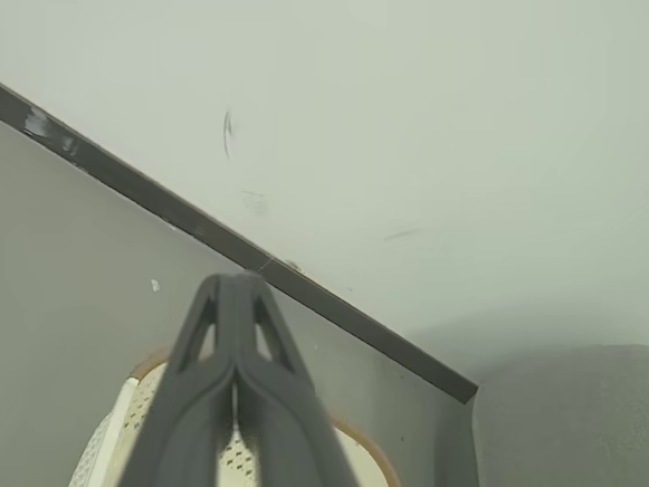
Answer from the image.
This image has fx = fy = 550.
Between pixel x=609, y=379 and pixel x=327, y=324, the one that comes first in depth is pixel x=609, y=379.
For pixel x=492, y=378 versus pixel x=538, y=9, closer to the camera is pixel x=538, y=9.
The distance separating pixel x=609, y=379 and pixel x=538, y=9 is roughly 40.4 centimeters.
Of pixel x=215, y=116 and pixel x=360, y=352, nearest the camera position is pixel x=215, y=116.
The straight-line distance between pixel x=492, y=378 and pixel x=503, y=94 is 43.1 centimeters.
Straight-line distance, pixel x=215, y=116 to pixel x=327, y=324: 35.2 centimeters.
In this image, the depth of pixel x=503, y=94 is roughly 55.7 centimeters.
